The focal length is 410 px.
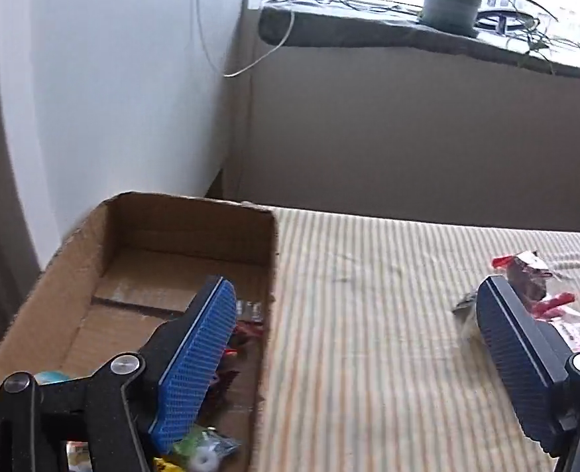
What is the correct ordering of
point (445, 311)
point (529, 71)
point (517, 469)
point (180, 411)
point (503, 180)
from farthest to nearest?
point (503, 180), point (529, 71), point (445, 311), point (517, 469), point (180, 411)

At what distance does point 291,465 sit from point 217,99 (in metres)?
0.631

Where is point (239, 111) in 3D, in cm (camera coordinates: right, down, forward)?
(-11.4, -26.5, 85.0)

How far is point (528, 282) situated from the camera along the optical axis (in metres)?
0.310

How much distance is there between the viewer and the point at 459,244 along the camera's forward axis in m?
0.441

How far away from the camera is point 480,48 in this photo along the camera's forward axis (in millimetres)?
698

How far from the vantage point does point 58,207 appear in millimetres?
289

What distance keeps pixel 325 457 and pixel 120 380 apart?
0.678 ft

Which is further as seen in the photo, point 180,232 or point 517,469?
point 180,232

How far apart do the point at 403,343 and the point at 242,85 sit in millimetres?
664

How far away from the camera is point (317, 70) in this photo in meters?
0.775

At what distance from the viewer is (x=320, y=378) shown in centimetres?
29.3

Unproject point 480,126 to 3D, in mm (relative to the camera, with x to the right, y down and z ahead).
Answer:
(407, -230, 785)

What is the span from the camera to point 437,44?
71.0 centimetres

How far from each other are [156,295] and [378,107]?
2.062ft

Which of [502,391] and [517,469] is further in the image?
[502,391]

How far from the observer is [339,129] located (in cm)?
83.5

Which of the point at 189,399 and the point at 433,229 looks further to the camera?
the point at 433,229

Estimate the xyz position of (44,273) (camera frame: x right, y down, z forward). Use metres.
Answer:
(-0.186, 0.035, 0.266)

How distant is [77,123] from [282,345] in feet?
0.803

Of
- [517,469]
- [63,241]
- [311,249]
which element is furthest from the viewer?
[311,249]

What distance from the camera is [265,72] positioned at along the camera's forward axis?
2.597 ft

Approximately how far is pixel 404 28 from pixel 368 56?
0.093m
